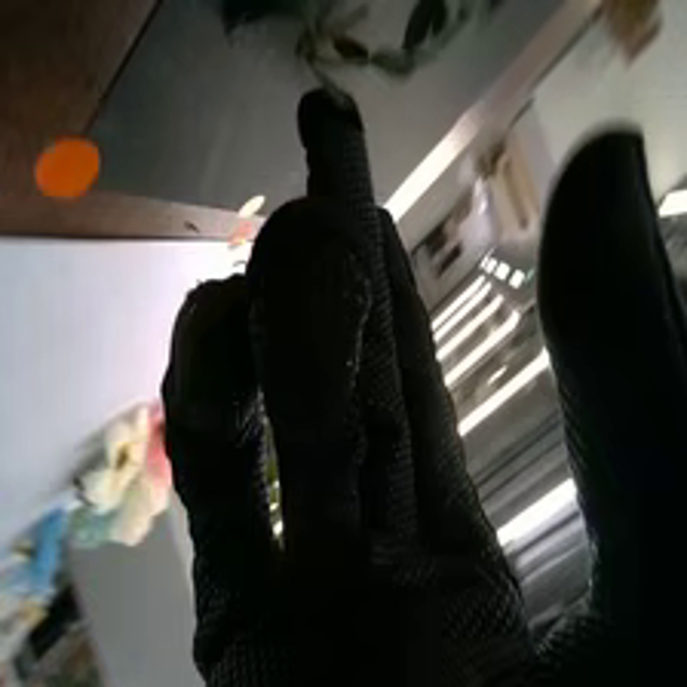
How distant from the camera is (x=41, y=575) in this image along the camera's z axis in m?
0.276

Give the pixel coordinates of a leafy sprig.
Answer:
[354,44]

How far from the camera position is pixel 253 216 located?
0.172m

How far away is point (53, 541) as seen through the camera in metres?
0.278
